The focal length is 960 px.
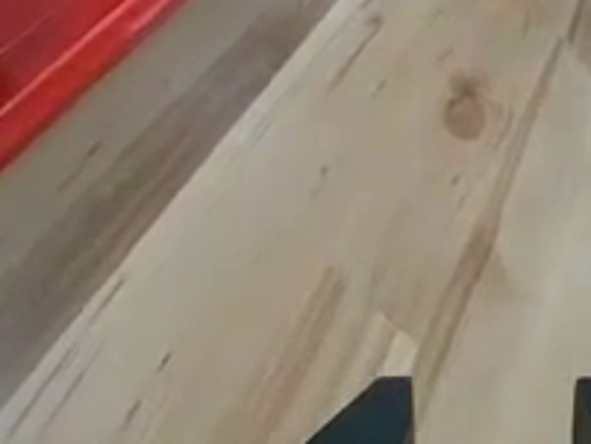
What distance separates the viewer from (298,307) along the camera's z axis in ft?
0.915

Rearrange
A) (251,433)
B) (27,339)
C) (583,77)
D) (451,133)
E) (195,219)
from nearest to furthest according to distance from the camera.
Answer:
(27,339), (251,433), (195,219), (451,133), (583,77)

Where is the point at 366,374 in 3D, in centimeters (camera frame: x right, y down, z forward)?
(2.1, 4.6, 28.2)

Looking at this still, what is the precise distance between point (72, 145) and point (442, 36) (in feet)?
0.596

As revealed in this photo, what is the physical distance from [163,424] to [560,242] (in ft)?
0.648

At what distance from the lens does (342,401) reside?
27.2 cm

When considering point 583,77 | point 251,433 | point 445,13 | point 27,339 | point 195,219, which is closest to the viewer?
point 27,339

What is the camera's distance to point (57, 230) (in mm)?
245

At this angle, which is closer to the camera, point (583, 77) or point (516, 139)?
point (516, 139)

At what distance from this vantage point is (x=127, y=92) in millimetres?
277

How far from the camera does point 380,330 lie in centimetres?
29.4

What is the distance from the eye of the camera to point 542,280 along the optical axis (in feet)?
1.162

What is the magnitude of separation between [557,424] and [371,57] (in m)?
0.148

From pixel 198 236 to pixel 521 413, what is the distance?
0.128 meters

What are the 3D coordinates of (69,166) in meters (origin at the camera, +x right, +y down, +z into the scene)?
(-0.057, -0.014, 0.255)

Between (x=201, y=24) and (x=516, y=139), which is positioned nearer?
(x=201, y=24)

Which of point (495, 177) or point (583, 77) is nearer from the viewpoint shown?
point (495, 177)

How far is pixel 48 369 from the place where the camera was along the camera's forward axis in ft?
0.745

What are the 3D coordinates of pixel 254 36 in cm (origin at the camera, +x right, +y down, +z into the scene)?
(-1.2, -6.0, 31.9)

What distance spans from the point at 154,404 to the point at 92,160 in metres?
0.067

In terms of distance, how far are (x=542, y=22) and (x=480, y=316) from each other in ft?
0.590

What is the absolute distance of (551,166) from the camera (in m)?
0.391

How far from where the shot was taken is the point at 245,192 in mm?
286
